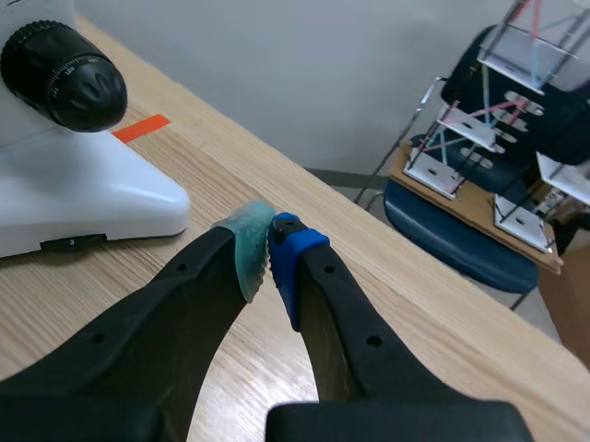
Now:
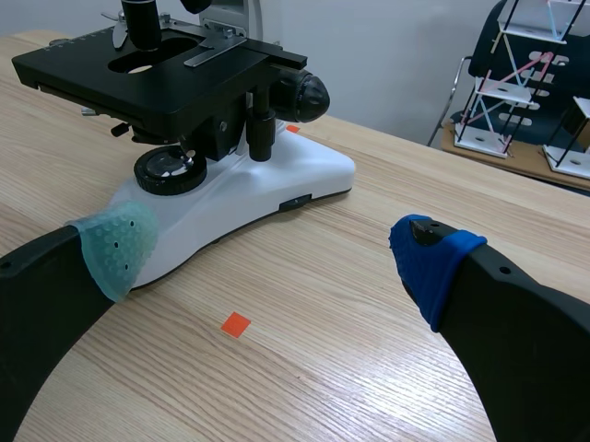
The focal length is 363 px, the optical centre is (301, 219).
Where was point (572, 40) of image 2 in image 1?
[551, 92]
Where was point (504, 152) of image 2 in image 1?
[452, 193]
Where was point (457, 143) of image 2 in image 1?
[407, 170]
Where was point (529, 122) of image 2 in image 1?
[489, 165]
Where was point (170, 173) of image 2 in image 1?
out of view
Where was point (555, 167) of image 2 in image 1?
[499, 222]
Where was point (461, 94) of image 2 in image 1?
[427, 116]
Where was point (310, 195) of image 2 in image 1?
[102, 236]
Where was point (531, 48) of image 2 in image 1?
[509, 87]
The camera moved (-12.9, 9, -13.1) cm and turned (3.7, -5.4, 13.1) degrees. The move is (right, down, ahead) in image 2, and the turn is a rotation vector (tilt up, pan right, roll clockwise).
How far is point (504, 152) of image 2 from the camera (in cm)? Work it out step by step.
In image 1: (452, 193)
Lens distortion: small
Corrected for the turn = (452, 193) rotated by (-3.7, 5.4, -13.1) degrees = (485, 177)
Disparity in y = 177 − 152 = 25 px
Pixels from centre = 177 − 219 = -42 px
Depth = (focal length × move down − pixels from centre × move ahead) / disparity = (363 × 9 − (-42) × (-13.1)) / 25 = (3267 − 550.2) / 25 = 2716.8 / 25 = 108.7 cm
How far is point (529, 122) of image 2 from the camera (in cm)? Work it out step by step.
In image 1: (489, 165)
Lens distortion: small
Corrected for the turn = (489, 165) rotated by (-3.7, 5.4, -13.1) degrees = (516, 140)
Disparity in y = 140 − 122 = 18 px
Pixels from centre = 140 − 219 = -79 px
Depth = (focal length × move down − pixels from centre × move ahead) / disparity = (363 × 9 − (-79) × (-13.1)) / 18 = (3267 − 1034.9) / 18 = 2232.1 / 18 = 124.0 cm
